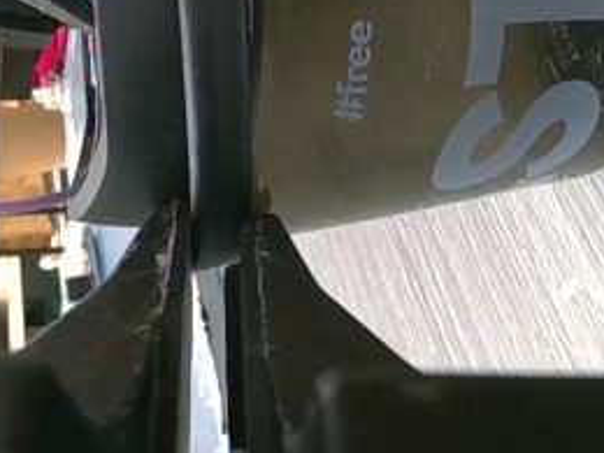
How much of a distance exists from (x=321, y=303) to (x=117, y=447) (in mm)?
46

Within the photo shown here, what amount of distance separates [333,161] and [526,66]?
3.7 cm

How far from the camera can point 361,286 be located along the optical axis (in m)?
0.33

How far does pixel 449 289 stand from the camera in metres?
0.27

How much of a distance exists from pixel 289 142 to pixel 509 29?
0.138 ft

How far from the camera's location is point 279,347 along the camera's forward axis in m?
0.09

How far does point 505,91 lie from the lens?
15.3cm

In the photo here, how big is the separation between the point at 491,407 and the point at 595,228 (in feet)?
0.59

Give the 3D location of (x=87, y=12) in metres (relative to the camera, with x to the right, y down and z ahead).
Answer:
(-0.037, -0.037, 0.154)

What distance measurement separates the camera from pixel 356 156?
0.480 feet

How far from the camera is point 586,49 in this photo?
158mm

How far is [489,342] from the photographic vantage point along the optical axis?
0.825 ft

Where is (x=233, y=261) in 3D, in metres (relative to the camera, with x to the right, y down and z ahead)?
(-0.011, 0.005, 0.141)

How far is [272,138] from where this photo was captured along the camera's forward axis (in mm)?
137

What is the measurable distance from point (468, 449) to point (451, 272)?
0.23 m

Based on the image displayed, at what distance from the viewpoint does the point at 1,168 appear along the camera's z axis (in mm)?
965

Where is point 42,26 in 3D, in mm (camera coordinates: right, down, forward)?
(-153, -117, 519)
